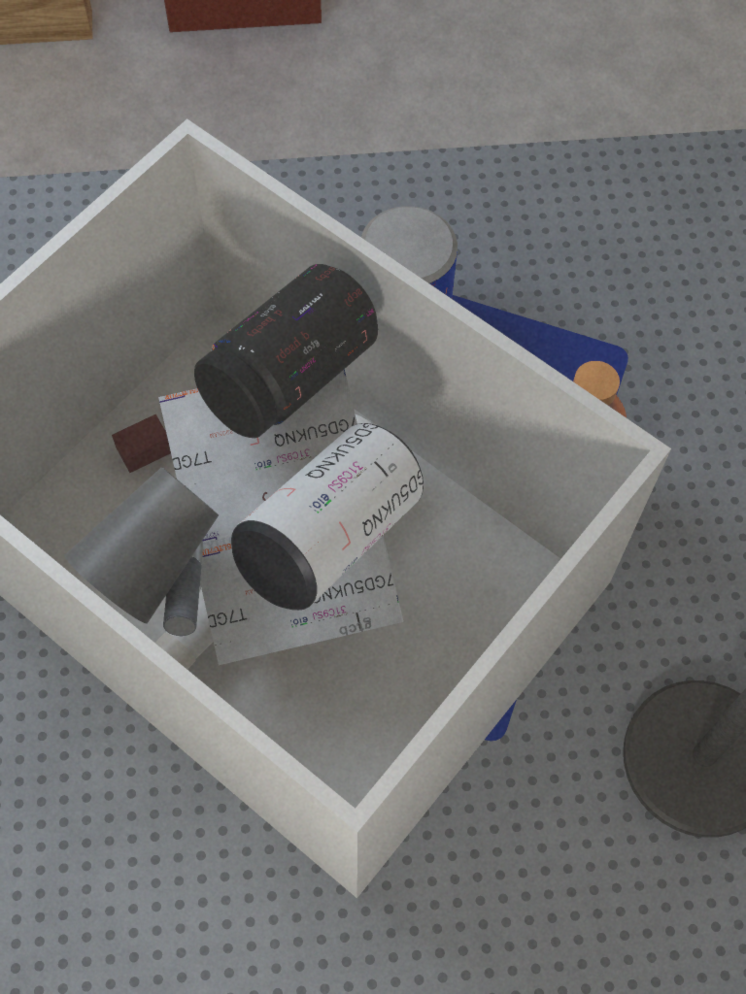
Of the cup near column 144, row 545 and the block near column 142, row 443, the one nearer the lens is the cup.
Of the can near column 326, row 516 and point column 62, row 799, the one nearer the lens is the can near column 326, row 516.
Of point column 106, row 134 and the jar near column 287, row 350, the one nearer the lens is the jar near column 287, row 350.
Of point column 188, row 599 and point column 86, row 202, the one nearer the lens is point column 188, row 599.
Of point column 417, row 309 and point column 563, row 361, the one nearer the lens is point column 417, row 309.
